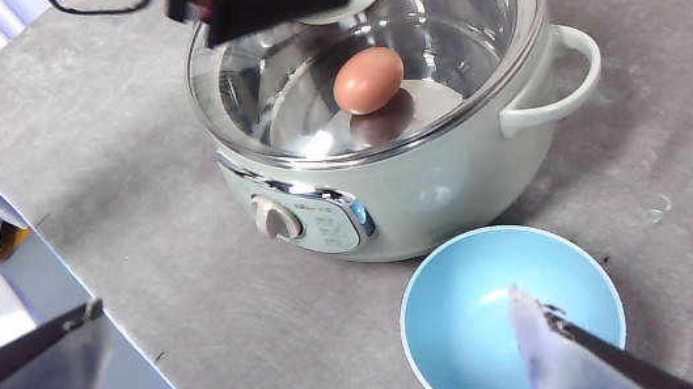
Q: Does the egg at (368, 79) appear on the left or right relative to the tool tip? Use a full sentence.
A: Relative to my fingers, the egg at (368, 79) is on my right.
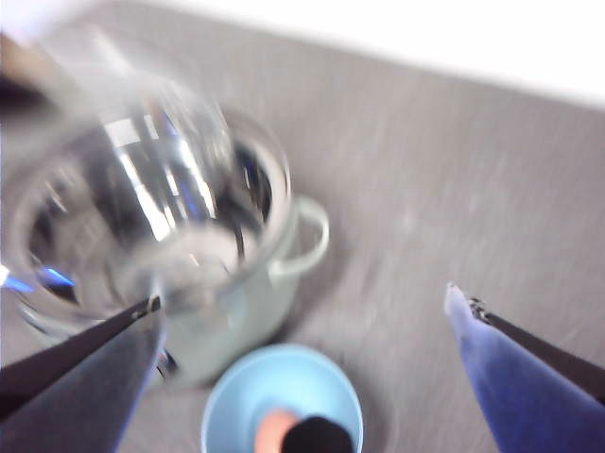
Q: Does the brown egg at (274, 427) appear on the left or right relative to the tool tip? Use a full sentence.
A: Relative to my fingers, the brown egg at (274, 427) is on my left.
